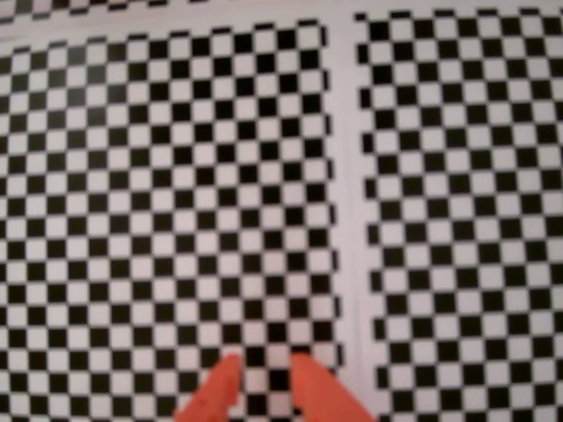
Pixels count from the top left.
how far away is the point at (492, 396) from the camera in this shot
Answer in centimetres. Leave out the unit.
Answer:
8.2
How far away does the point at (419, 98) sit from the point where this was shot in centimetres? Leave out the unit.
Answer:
8.7
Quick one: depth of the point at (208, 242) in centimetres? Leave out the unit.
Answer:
8.7
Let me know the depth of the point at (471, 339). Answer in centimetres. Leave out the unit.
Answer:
8.3
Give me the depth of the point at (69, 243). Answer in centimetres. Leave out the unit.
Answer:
8.8
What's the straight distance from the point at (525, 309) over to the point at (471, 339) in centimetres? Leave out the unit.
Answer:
1.7
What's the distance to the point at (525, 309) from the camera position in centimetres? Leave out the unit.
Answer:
8.3
